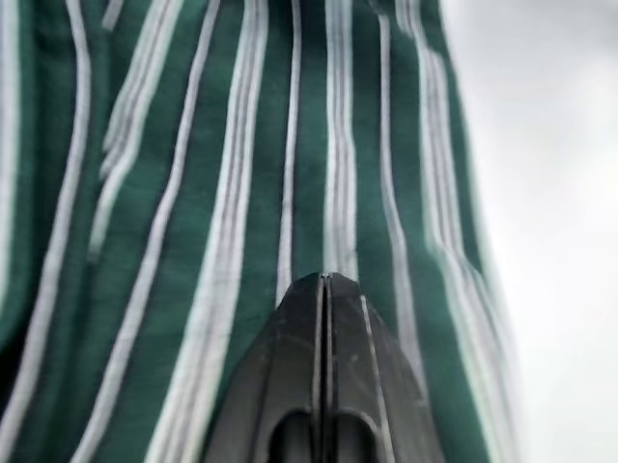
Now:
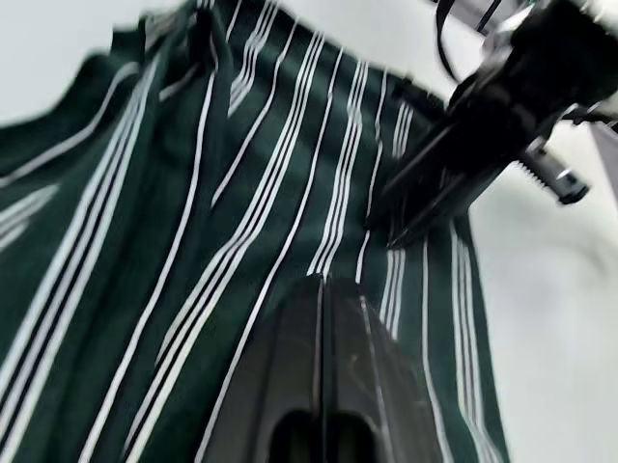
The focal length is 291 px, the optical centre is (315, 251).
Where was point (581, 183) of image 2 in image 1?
out of view
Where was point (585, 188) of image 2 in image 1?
out of view
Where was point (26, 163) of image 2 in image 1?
out of view
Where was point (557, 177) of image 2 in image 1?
out of view
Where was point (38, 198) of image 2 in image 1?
out of view
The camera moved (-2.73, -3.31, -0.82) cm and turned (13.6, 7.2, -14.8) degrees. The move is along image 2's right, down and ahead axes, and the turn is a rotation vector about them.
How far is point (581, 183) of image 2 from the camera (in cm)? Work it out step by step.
Match in image 1: out of view, so can't triangulate
Depth ≈ 15.8 cm
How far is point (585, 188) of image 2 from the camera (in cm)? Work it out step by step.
Match in image 1: out of view, so can't triangulate
Depth ≈ 15.9 cm
